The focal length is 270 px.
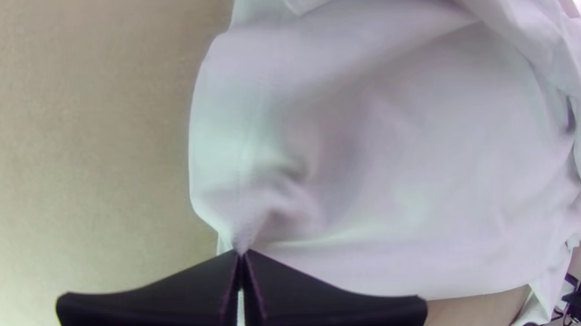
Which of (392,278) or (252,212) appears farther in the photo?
(392,278)

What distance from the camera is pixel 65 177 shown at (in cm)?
9.0

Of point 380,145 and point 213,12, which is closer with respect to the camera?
point 213,12

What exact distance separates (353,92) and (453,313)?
0.196m

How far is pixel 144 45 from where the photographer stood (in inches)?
3.63

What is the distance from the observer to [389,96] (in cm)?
13.4

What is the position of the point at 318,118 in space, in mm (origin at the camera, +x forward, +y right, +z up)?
(124, 14, 21)

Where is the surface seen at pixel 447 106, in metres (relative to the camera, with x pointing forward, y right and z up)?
(0.147, 0.101, 0.037)

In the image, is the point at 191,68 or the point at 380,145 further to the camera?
the point at 380,145

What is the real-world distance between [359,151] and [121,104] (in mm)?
113

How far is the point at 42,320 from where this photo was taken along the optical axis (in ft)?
0.303

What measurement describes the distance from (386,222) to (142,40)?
154 millimetres

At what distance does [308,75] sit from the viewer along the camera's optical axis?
0.119m

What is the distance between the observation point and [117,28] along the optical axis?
0.287 feet

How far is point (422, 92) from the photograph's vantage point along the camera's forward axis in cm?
14.1

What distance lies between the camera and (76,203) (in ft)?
0.306

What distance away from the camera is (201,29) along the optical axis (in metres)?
0.097

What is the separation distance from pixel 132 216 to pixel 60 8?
11.1 cm

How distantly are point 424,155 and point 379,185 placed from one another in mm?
37

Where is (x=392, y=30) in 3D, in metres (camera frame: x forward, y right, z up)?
(0.126, 0.058, 0.071)

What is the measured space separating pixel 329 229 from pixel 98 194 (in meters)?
0.115
